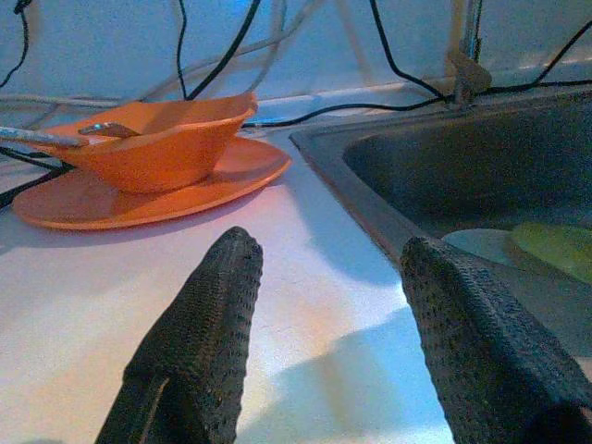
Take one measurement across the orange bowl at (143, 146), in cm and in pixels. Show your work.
Real size ≈ 13.2 cm
Opposite edges: (49, 154), (230, 140)
Apparent size = √((230 - 49)² + (154 - 140)²) = 182 px
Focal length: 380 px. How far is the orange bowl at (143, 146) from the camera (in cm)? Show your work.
Distance from the camera = focal length · real size / apparent size = 380 · 13.2 / 182 = 27.6 cm
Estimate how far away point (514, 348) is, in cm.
5.8
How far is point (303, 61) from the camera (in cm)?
50.7
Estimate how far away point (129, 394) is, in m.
0.06
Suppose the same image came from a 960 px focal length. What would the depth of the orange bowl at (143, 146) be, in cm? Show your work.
Distance from the camera = focal length · real size / apparent size = 960 · 13.2 / 182 = 69.6 cm
